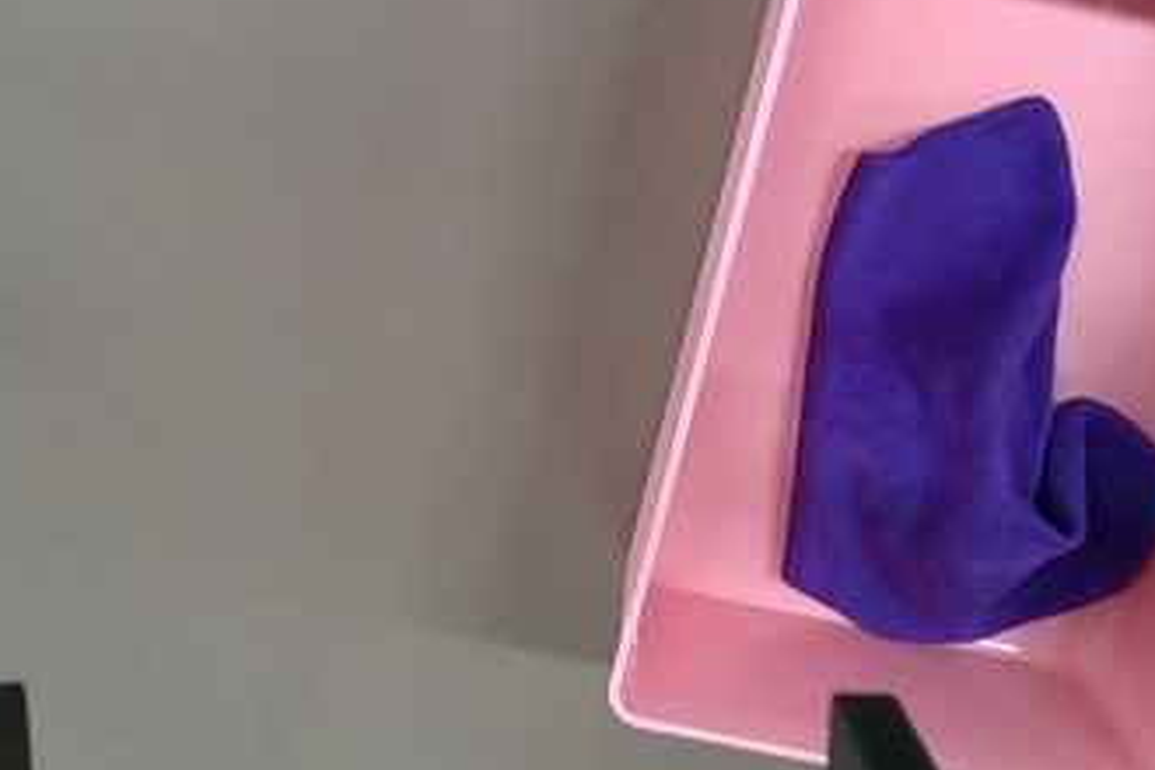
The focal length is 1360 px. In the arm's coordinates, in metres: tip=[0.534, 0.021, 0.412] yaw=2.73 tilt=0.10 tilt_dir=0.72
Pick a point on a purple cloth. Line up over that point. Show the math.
Purple cloth: at (964, 505)
Where the gripper would land: (539, 168)
Gap right in the picture ~ 0.173 m
Gap up in the picture ~ -0.135 m
Picture right, in the arm's axes = (cos(yaw), sin(yaw)) = (cos(2.73), sin(2.73)) = (-0.916, 0.400)
Picture up, in the arm's axes = (-sin(yaw), cos(yaw)) = (-0.400, -0.916)
Move = gap right * picture right + gap up * picture up = 0.173 * (-0.916, 0.400) + (-0.135) * (-0.400, -0.916) = (-0.104, 0.193) m
New position = tip + move = (0.534, 0.021) + (-0.104, 0.193) = (0.430, 0.214) m
Length of the move = sqrt((-0.104)**2 + 0.193**2) = 0.219 m
Lined up before moving (within 0.02 m)? 0.219 >= 0.02, so no
